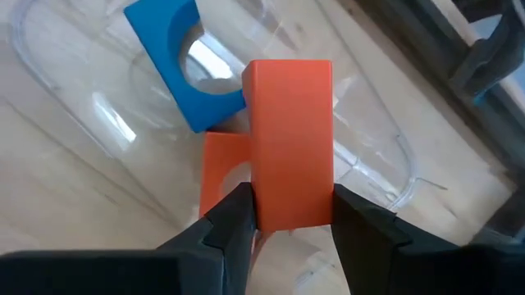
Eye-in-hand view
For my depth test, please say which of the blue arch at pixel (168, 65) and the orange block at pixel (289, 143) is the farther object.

the blue arch

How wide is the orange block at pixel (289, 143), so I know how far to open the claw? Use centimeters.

2.9 cm

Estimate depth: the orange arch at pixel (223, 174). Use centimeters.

12.8 cm

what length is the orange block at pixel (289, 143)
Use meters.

0.059 m

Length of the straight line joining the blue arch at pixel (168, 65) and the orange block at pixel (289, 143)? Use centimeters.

6.7 cm

